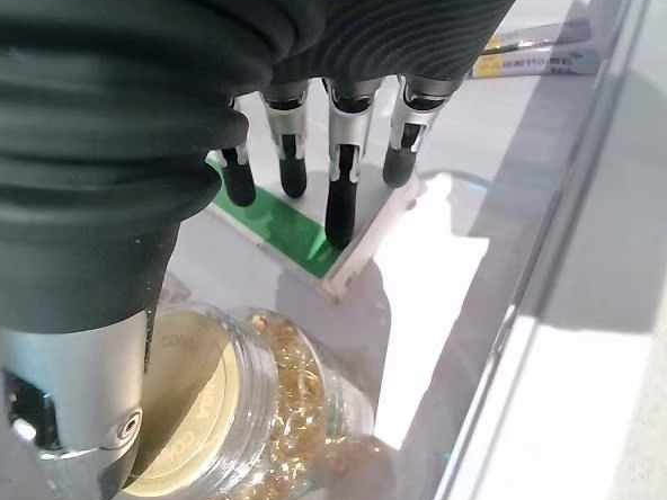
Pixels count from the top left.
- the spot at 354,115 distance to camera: 4.4 in
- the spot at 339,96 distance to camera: 4.1 in
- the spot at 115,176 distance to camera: 1.8 in
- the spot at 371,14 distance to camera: 2.7 in
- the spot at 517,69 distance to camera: 8.7 in
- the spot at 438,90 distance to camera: 3.8 in
